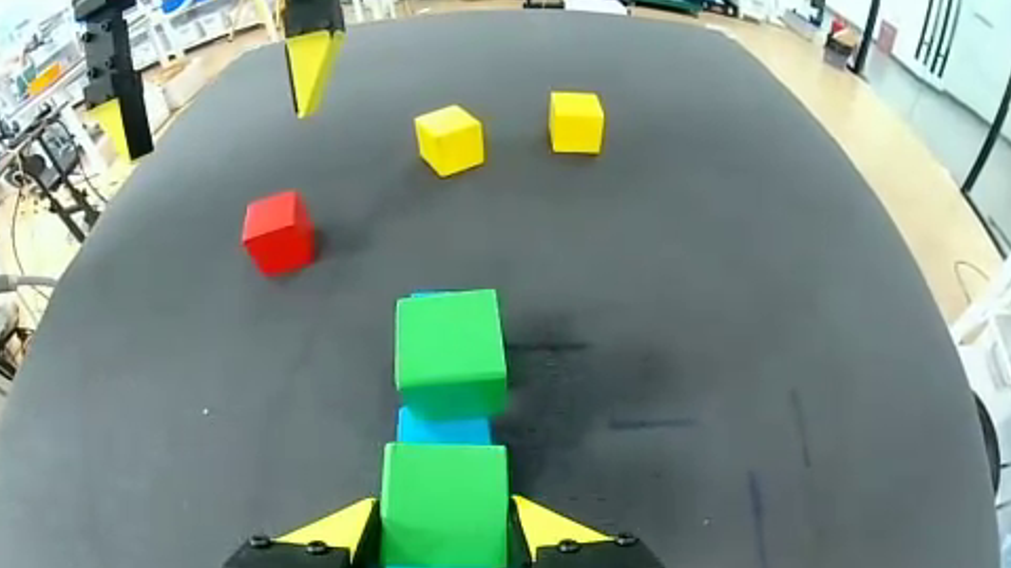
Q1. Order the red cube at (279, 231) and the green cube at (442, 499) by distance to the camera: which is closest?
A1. The green cube.

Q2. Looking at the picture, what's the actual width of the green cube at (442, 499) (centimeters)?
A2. 2.9cm.

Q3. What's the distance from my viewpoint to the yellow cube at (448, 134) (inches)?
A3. 9.3in.

